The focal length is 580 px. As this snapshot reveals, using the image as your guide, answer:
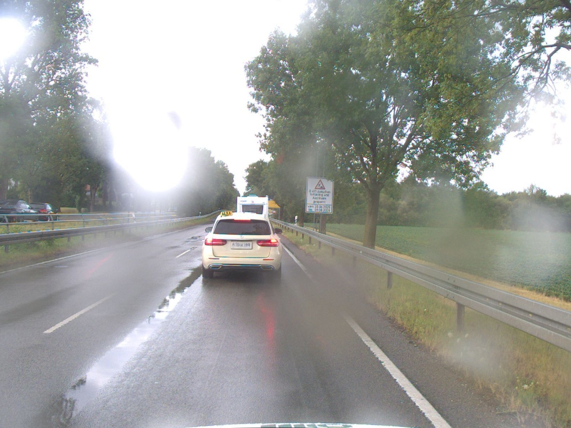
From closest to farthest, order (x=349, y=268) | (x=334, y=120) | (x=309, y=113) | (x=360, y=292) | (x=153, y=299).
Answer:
1. (x=153, y=299)
2. (x=360, y=292)
3. (x=349, y=268)
4. (x=334, y=120)
5. (x=309, y=113)

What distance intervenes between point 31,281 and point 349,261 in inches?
356

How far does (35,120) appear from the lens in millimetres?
58948

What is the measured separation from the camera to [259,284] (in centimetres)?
1241

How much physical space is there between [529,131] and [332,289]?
7426 millimetres

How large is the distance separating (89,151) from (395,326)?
76.5 m

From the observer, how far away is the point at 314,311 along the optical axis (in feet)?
29.9

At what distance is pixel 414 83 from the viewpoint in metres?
23.6

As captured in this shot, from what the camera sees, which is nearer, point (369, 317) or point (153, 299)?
point (369, 317)

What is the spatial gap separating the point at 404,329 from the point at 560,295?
16435mm

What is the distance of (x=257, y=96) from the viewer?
92.0ft

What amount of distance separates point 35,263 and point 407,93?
18647mm

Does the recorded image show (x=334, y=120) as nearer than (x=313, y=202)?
Yes

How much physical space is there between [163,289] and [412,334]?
5.84m

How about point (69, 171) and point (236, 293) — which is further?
point (69, 171)

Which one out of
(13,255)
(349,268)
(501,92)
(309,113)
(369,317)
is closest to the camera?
(369,317)

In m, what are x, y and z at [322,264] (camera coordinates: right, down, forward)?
(1.09, 1.44, 17.21)

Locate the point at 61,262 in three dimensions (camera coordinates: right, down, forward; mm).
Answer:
(-6590, 1357, 16894)

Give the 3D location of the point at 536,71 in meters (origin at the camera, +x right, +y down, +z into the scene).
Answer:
(5.71, -3.10, 13.21)

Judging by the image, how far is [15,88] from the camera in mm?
56187

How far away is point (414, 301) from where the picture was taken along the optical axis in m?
9.74

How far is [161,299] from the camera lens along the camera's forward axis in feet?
33.3

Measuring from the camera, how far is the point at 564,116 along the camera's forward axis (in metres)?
14.2
